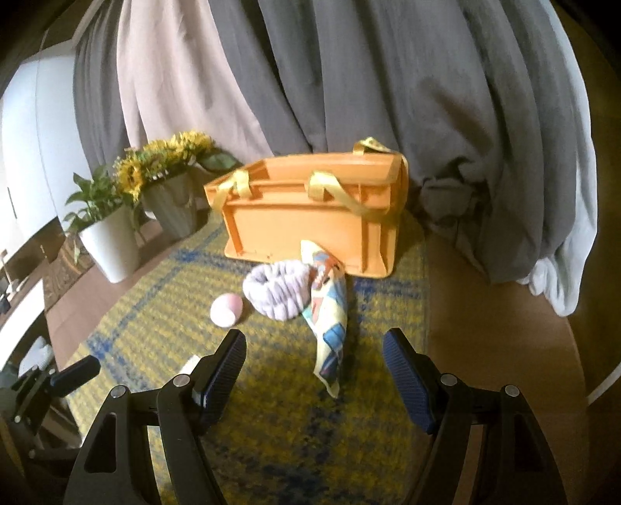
For the log: distance between the point at (351, 243) and the point at (399, 283) in cm?
Answer:
8.6 centimetres
I need to know: is the point at (399, 283) over 40 centimetres from the camera?
Answer:
no
Which sits in front relative to the camera, the point at (365, 279) or the point at (225, 426)?
Answer:
the point at (225, 426)
Is the point at (373, 464) at less than 30 centimetres from the camera?
Answer:
yes
